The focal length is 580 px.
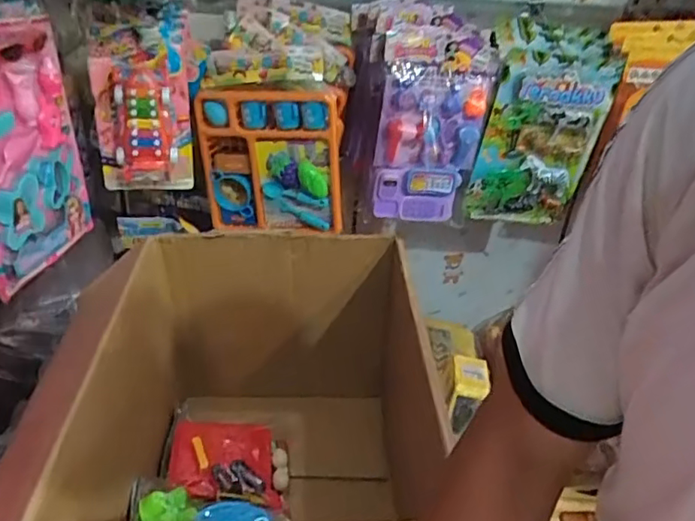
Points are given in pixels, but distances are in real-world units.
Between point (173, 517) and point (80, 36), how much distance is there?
2.676 feet

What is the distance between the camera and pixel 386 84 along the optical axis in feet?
3.39

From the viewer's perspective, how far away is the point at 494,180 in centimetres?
122.2

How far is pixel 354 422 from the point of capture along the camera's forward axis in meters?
0.96

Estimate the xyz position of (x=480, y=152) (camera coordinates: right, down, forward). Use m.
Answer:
(0.267, -0.216, 1.163)

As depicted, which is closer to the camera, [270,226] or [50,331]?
[50,331]

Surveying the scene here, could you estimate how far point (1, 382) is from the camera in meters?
1.05

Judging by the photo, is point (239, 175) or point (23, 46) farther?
point (239, 175)

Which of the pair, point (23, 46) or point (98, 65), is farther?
point (98, 65)

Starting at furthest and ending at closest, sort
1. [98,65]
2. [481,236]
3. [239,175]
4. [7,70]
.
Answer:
[481,236]
[239,175]
[98,65]
[7,70]

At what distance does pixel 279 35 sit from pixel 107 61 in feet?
1.01

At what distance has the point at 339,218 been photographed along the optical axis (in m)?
1.16

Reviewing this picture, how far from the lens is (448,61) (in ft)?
3.42

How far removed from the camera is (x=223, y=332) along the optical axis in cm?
89.8

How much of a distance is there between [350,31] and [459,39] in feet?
0.74

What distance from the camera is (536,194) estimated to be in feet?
4.03

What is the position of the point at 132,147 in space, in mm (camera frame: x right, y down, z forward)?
(-372, -196, 1003)

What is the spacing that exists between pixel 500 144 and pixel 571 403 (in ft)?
2.95

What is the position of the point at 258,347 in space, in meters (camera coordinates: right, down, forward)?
(-0.143, 0.141, 0.933)

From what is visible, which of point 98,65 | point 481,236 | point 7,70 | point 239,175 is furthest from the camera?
point 481,236

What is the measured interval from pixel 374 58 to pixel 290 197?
0.984ft

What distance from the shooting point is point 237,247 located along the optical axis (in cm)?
83.4

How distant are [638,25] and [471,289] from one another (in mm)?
793
